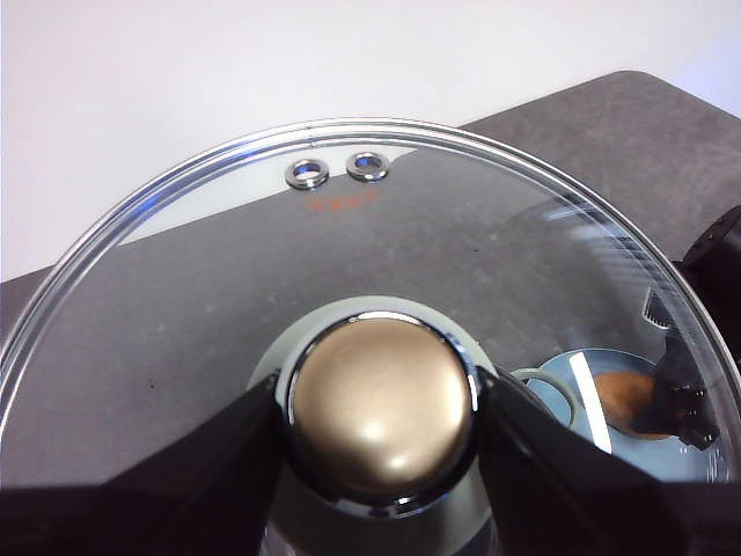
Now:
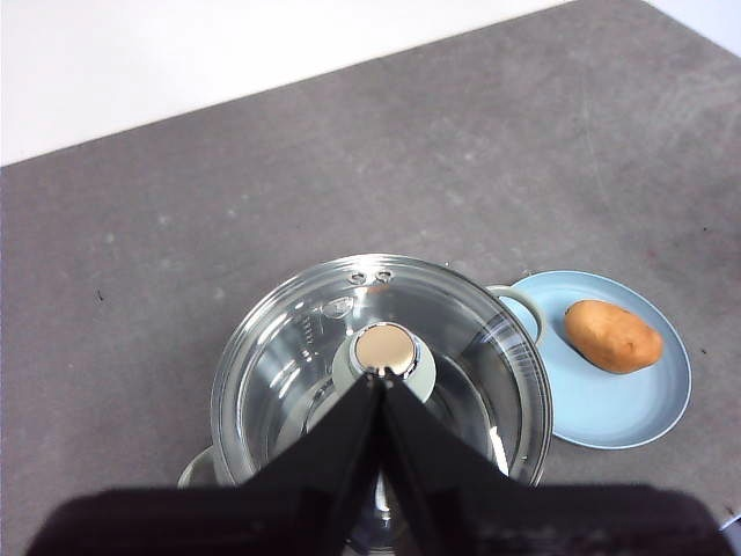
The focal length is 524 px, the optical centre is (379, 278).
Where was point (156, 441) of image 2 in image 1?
hidden
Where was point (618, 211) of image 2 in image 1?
hidden
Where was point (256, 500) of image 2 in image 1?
on the gripper
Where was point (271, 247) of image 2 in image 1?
hidden
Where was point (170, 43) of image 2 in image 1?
hidden
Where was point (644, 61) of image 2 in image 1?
[661, 136]
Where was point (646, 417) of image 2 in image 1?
hidden
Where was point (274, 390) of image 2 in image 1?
hidden
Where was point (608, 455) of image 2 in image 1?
hidden
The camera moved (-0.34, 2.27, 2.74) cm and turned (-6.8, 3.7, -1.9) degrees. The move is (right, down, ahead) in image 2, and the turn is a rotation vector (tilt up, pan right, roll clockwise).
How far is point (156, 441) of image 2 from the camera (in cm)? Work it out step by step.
Match in image 1: hidden, so can't triangulate
Depth by eye: about 49.2 cm
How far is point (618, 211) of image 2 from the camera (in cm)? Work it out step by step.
Match in image 1: hidden, so can't triangulate
Depth by eye: about 67.6 cm
